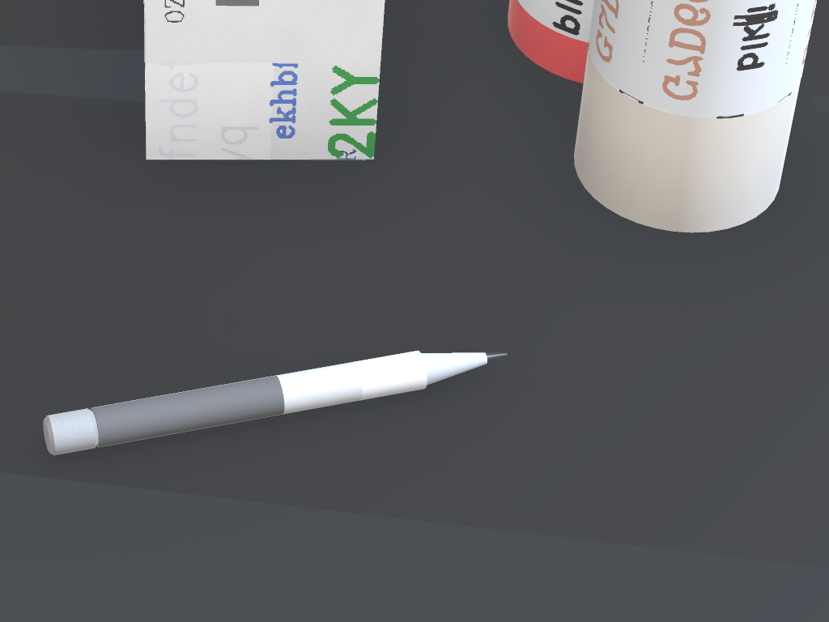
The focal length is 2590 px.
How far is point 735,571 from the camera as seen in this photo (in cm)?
63.1

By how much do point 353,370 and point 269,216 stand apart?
77mm

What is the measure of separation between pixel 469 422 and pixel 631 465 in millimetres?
43

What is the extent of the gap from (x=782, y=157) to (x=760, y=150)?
1.7 centimetres

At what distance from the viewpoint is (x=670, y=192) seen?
0.721 metres

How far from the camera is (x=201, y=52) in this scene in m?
0.714

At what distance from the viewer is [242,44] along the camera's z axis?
71.3cm

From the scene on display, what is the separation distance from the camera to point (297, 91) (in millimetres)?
726

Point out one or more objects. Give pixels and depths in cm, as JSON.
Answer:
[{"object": "pen", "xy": [253, 399], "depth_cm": 65.4}]

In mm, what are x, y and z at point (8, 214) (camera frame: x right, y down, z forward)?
(-112, -27, 716)

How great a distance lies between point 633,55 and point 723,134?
3.4 centimetres

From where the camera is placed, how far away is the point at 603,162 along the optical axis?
0.728 metres

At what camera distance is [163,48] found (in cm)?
71.2

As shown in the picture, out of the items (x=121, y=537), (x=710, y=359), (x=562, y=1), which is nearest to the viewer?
(x=121, y=537)

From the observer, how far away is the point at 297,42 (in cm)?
71.5

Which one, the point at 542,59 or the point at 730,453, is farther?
the point at 542,59

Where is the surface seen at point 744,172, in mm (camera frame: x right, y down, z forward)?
(92, -38, 720)

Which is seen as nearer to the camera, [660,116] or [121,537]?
[121,537]
